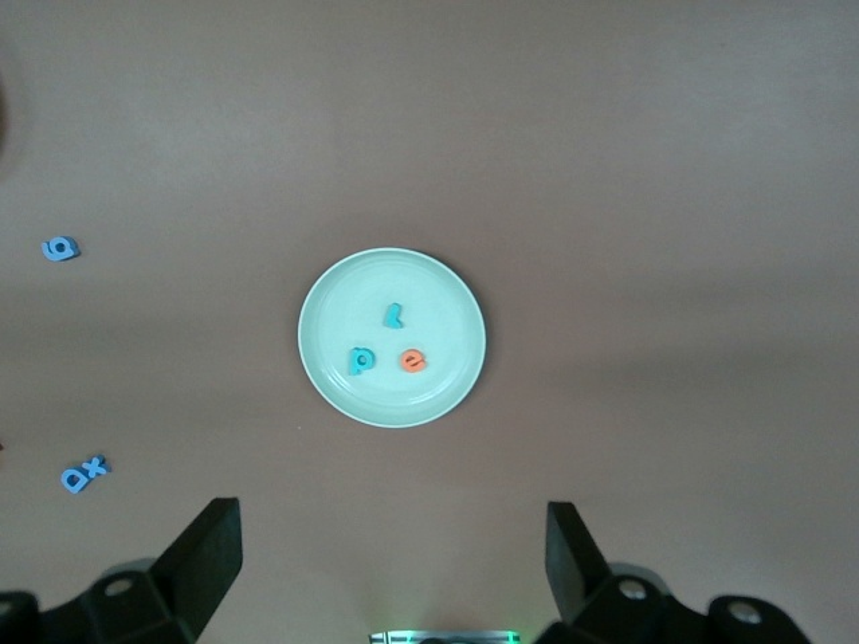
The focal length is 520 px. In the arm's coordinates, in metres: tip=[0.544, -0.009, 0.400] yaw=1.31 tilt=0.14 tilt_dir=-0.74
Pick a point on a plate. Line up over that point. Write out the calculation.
Plate: pixel (443, 302)
Where the gripper would land: (443, 290)
Error right in the image ≈ 0.000 m
Error up in the image ≈ -0.012 m
Image right, in the arm's axes = (cos(yaw), sin(yaw)) = (cos(1.31), sin(1.31)) = (0.258, 0.966)
Image up, in the arm's axes = (-sin(yaw), cos(yaw)) = (-0.966, 0.258)
Move = error right × image right + error up × image up = 0.000 × (0.258, 0.966) + (-0.012) × (-0.966, 0.258) = (0.012, -0.003) m
New position = tip + move = (0.544, -0.009) + (0.012, -0.003) = (0.556, -0.012) m
Length of the move = √(0.012² + (-0.003)²) = 0.012 m
Lined up already (within 0.02 m)? 0.012 < 0.02, so yes
